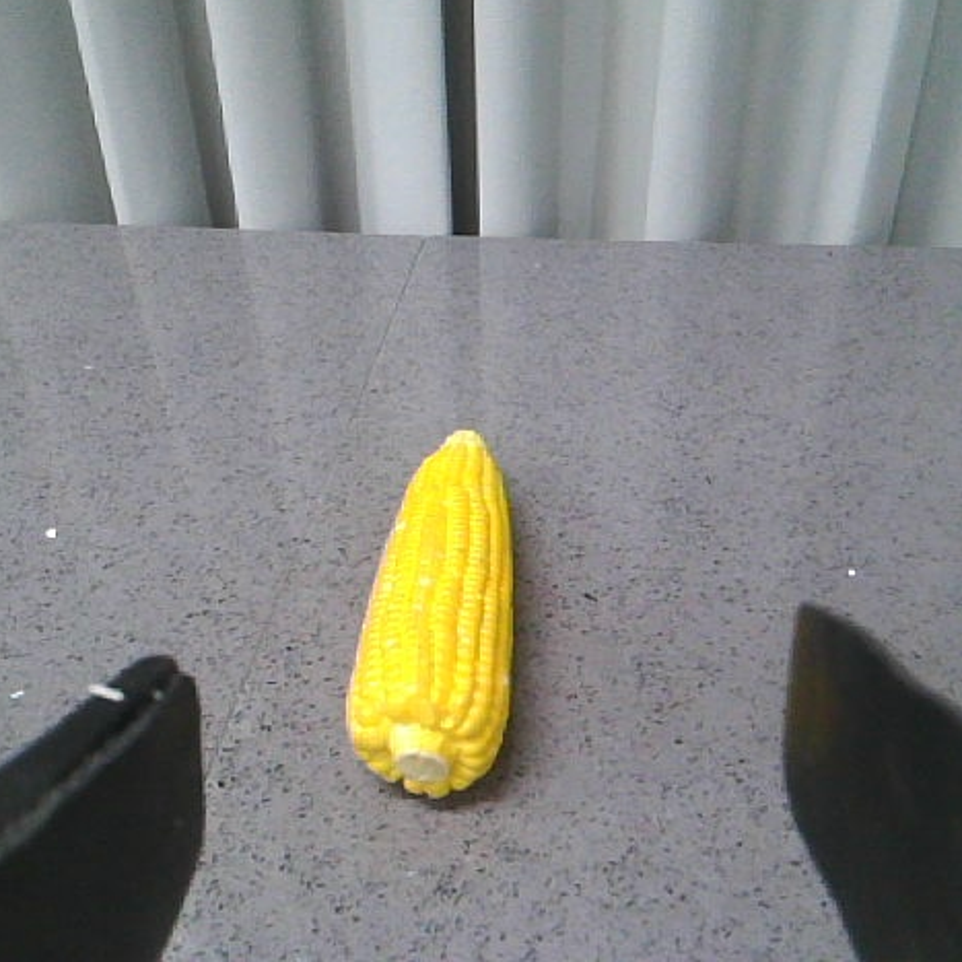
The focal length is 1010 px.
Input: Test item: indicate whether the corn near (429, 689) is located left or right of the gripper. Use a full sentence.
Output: Measured against the claw, the corn near (429, 689) lies left.
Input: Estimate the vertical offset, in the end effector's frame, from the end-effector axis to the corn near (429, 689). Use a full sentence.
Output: The up/down offset of the corn near (429, 689) from the tool axis, in the gripper's frame, is 10.4 centimeters down.
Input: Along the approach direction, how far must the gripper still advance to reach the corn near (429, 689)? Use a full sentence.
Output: The gripper's remaining advance to be level with the corn near (429, 689) is 16.0 centimeters.
